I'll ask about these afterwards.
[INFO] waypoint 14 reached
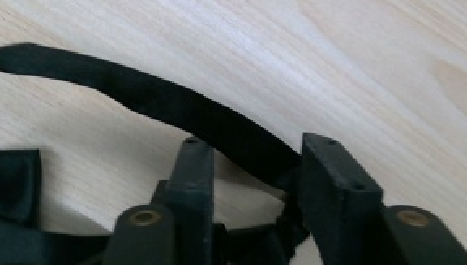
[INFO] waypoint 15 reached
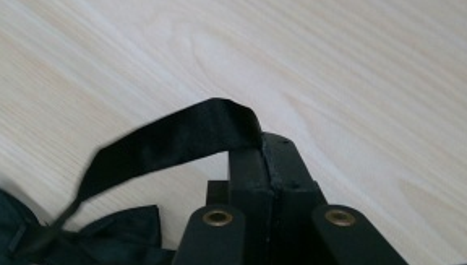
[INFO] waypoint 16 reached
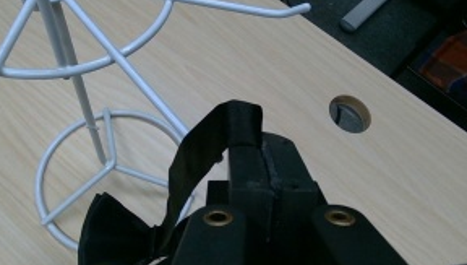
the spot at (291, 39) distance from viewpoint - 43.5 centimetres
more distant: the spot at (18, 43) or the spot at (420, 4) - the spot at (420, 4)
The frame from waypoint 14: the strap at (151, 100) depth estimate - 11.8 centimetres
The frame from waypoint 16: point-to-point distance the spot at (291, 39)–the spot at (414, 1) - 139.6 centimetres
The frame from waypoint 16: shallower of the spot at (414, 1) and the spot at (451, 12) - the spot at (451, 12)
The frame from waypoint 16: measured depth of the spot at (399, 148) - 38.7 centimetres
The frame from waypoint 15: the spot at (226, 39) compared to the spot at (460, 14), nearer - the spot at (226, 39)
